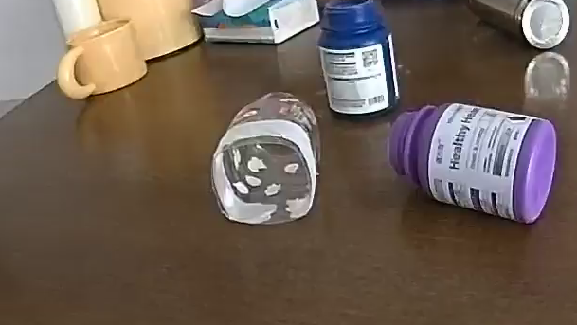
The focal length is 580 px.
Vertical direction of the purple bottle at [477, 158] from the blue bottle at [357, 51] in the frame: down
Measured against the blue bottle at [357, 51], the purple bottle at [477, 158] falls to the right in the image.
